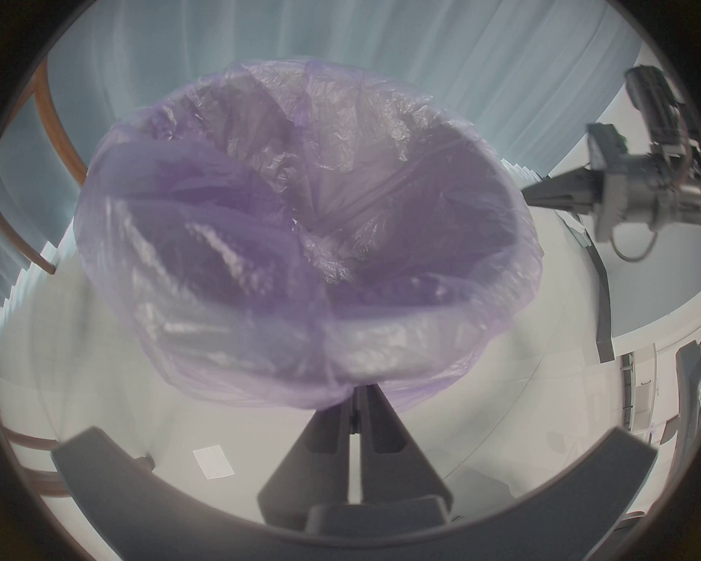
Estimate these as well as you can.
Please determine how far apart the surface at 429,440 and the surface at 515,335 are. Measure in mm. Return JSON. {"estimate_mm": 299}
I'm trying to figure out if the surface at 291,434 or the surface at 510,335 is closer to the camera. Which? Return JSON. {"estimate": "surface at 291,434"}
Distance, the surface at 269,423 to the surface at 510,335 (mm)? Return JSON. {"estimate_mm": 477}
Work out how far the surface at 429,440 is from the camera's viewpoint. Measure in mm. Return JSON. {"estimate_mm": 216}
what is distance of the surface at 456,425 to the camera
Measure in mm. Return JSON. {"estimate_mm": 230}
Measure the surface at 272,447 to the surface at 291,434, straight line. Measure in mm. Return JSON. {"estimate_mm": 32}
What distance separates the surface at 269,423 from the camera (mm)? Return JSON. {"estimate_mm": 194}
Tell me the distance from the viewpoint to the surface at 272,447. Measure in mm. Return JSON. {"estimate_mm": 180}
